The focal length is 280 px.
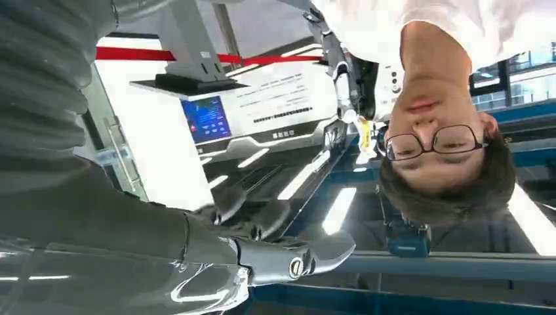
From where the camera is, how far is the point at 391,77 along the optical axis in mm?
1706

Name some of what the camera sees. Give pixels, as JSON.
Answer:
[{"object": "screen", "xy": [262, 99]}]

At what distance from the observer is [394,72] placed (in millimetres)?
1699

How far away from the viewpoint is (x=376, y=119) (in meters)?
1.805

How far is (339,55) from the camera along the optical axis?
172.0 centimetres
